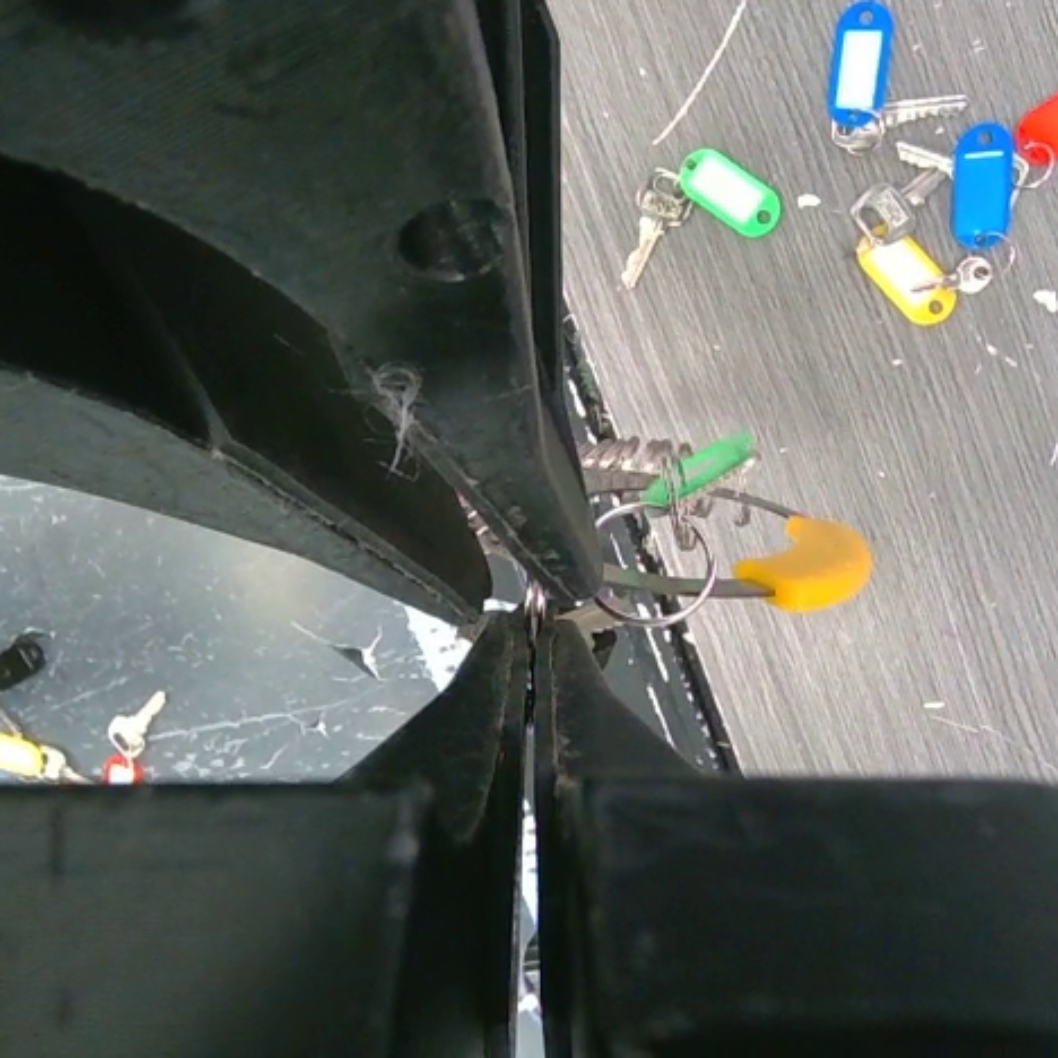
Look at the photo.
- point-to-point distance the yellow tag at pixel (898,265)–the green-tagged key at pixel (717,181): 0.084m
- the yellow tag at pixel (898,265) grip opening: 0.022m
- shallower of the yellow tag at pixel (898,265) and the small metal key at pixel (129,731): the yellow tag
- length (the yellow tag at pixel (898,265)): 0.042m
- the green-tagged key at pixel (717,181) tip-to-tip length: 0.049m
